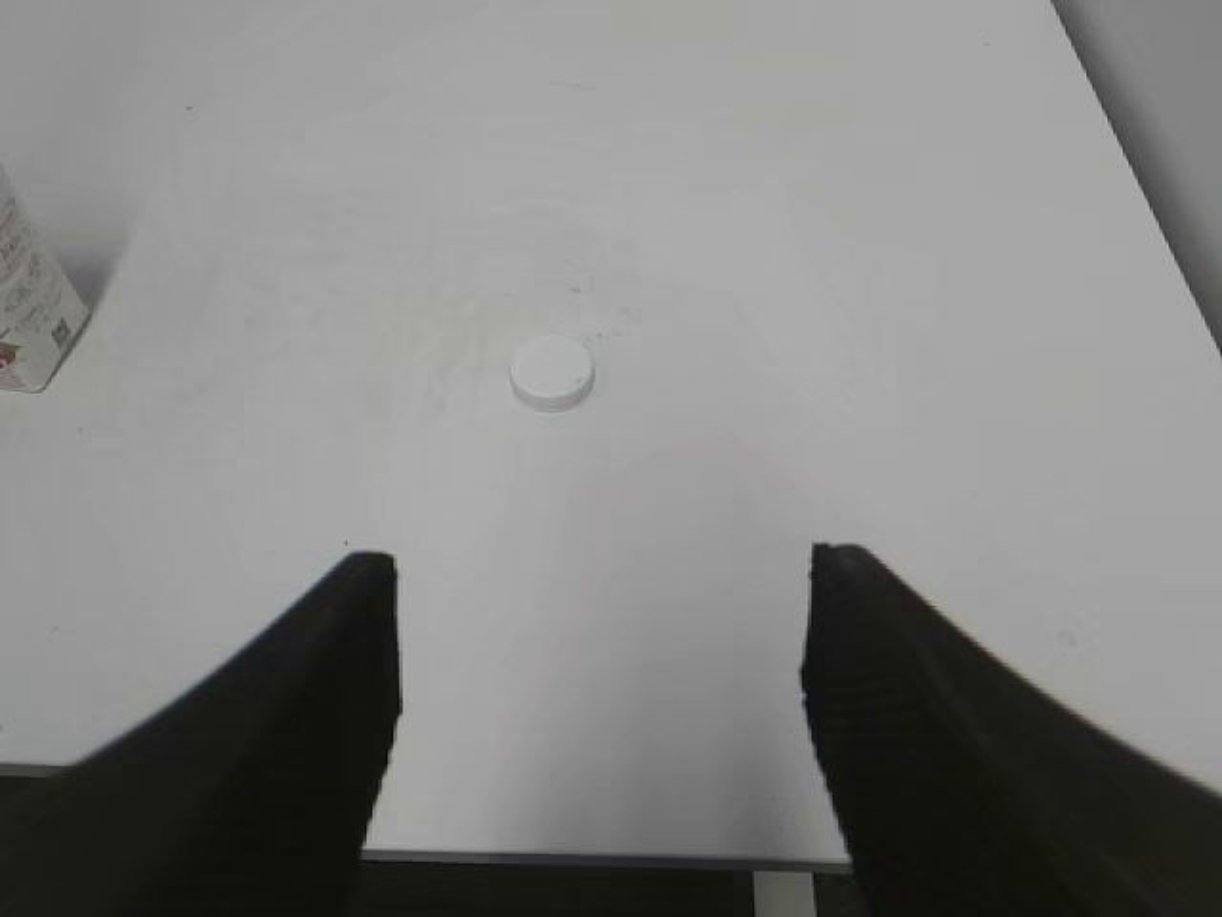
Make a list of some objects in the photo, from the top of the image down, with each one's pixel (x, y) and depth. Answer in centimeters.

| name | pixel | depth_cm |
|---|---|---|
| white box | [42, 316] | 42.0 |
| white round cap | [552, 373] | 43.4 |

